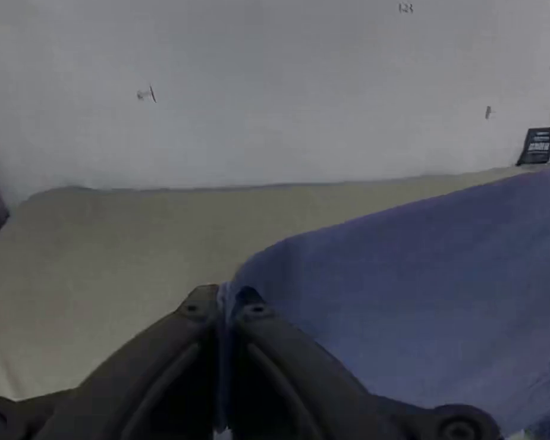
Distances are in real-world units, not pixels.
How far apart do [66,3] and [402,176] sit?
1.025 meters

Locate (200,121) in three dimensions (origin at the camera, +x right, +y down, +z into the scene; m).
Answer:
(-0.188, -0.248, 0.808)

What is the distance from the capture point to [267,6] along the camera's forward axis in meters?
0.631

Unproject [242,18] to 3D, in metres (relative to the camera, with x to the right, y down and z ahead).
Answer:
(-0.063, -0.439, 0.644)

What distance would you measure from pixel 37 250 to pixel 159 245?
0.312 metres

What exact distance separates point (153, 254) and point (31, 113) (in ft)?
1.774

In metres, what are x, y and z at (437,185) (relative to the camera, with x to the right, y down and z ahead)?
(0.478, -0.081, 0.927)

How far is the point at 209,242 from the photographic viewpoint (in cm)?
76.4

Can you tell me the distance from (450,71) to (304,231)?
574 millimetres

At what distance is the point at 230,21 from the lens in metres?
0.647

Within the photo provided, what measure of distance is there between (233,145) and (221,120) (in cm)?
8.1

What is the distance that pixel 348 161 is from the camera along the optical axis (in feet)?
3.062

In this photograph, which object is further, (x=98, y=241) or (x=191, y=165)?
(x=191, y=165)

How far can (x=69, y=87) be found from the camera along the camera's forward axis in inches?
27.66

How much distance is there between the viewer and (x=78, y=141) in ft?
2.670

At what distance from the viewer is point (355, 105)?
818 mm

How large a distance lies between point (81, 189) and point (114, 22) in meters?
0.504

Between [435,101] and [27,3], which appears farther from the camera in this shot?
[435,101]

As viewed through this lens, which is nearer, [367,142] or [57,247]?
[57,247]

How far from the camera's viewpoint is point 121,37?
63.7cm

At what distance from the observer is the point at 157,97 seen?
75.4cm
